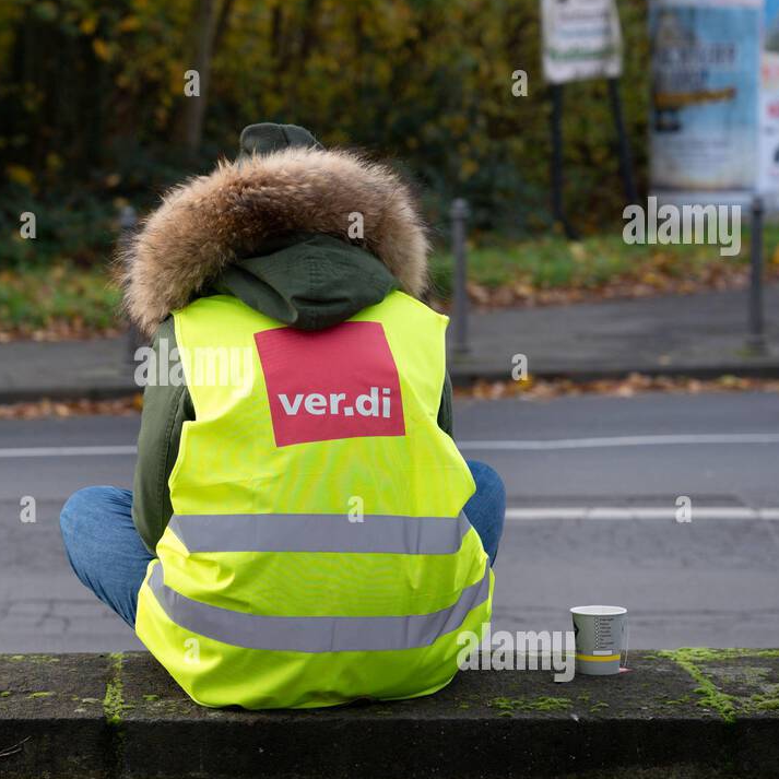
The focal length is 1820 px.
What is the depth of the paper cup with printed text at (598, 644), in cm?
389.1
